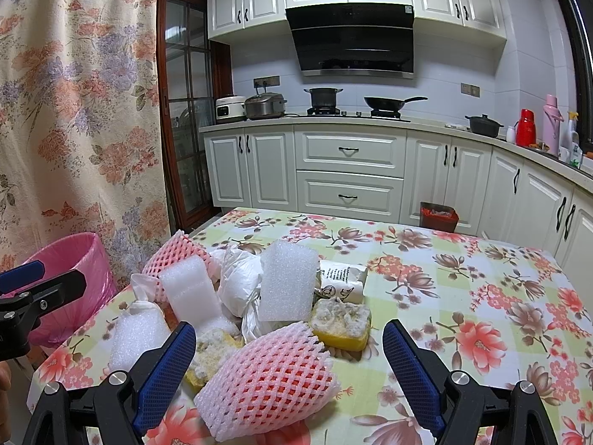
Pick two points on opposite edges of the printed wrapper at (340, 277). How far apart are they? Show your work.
Actual size ≈ 4.3 cm
Endpoints: (338, 298), (343, 263)
Apparent size = √((343 - 338)² + (298 - 263)²) = 35 px
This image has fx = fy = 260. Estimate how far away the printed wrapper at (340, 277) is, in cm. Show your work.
Depth = focal length · actual size / apparent size = 260 · 4.3 / 35 = 31.9 cm
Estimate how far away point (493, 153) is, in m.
1.16
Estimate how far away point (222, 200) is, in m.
2.12
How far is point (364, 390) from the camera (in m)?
0.22
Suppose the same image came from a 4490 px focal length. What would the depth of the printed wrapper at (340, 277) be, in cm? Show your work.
Depth = focal length · actual size / apparent size = 4490 · 4.3 / 35 = 551.6 cm
